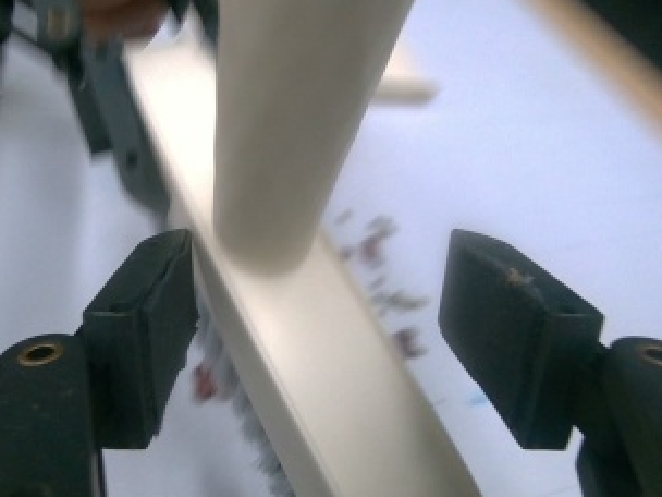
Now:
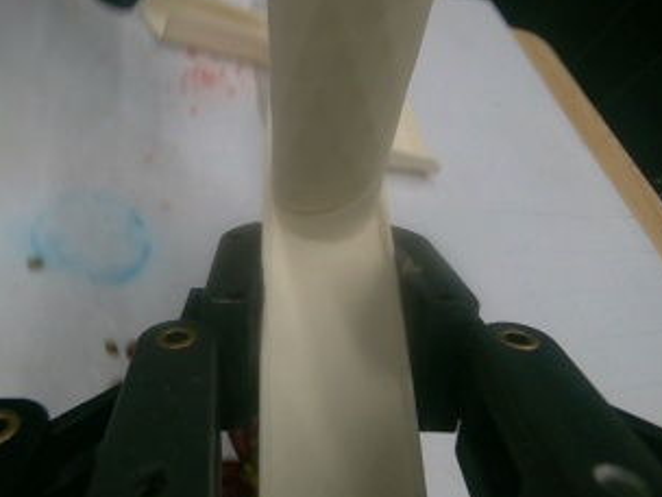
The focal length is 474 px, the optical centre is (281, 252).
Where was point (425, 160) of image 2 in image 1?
[424, 84]
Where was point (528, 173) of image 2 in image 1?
[525, 87]
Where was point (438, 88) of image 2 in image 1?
[436, 33]
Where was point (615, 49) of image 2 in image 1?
out of view
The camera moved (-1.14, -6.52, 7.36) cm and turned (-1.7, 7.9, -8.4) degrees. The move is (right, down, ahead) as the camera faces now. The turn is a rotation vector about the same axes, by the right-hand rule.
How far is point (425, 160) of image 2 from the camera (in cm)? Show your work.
Same point in image 1: (424, 84)
Lens distortion: small
Without the rotation = (424, 84) rotated by (1.7, -7.9, 8.4) degrees = (380, 92)
Disparity in y = 92 − 160 = -68 px
Pixels from centre = 92 − 252 = -160 px
Depth = (focal length × move down − pixels from centre × move ahead) ÷ disparity = (474 × (-6.52) − (-160) × 7.36) ÷ (-68) = (-3090.48 − (-1177.6)) ÷ (-68) = -1912.88 ÷ (-68) = 28.1 cm
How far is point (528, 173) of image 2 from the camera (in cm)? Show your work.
Same point in image 1: (525, 87)
Lens distortion: small
Without the rotation = (525, 87) rotated by (1.7, -7.9, 8.4) degrees = (470, 113)
Disparity in y = 113 − 173 = -60 px
Pixels from centre = 113 − 252 = -139 px
Depth = (focal length × move down − pixels from centre × move ahead) ÷ disparity = (474 × (-6.52) − (-139) × 7.36) ÷ (-60) = (-3090.48 − (-1023.04)) ÷ (-60) = -2067.44 ÷ (-60) = 34.5 cm
